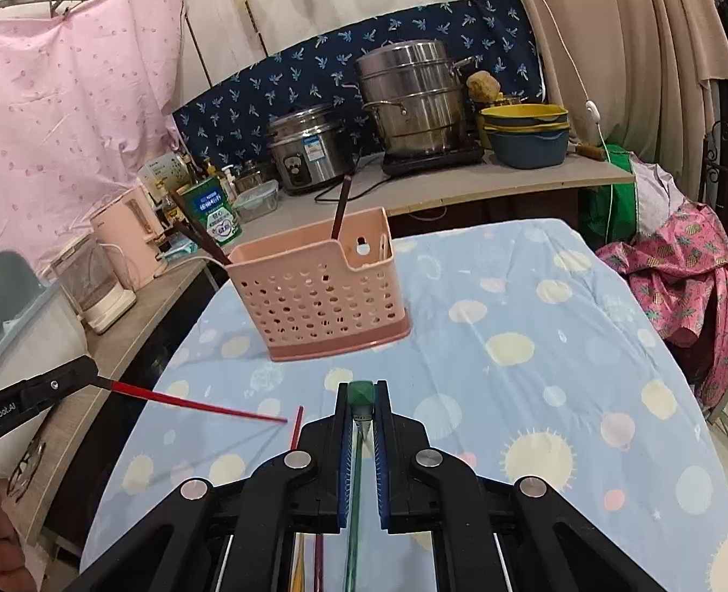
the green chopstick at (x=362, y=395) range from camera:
11.3 cm.
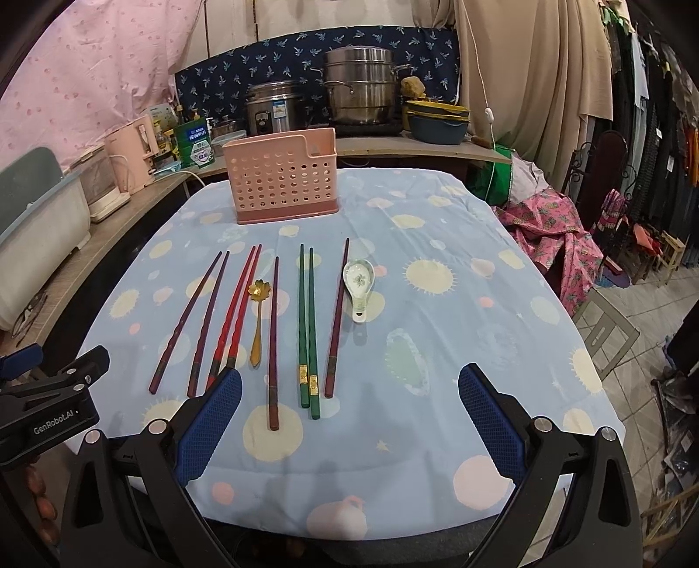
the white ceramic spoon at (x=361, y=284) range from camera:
32.1 cm.
